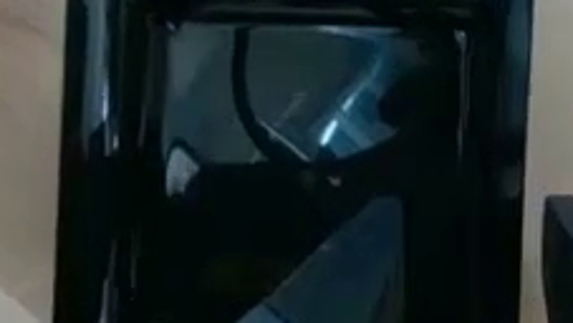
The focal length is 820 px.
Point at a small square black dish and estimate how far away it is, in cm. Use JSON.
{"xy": [296, 82], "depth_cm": 12.1}
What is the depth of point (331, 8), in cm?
11.5
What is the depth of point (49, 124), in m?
0.127
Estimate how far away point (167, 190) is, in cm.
12.3
